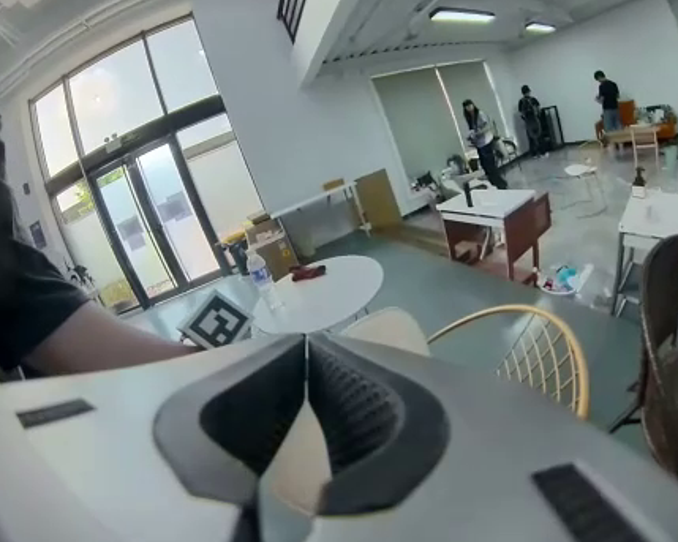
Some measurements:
> What's the distance from my viewpoint to point (370, 95)?
3.20 m
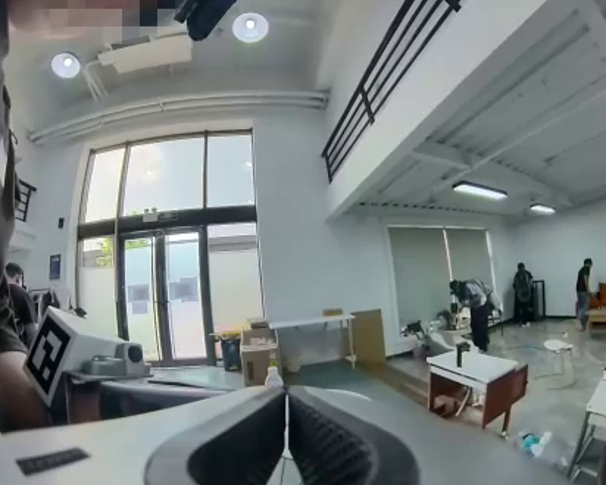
> What's the distance from my viewpoint to point (394, 372)?
2.74 m
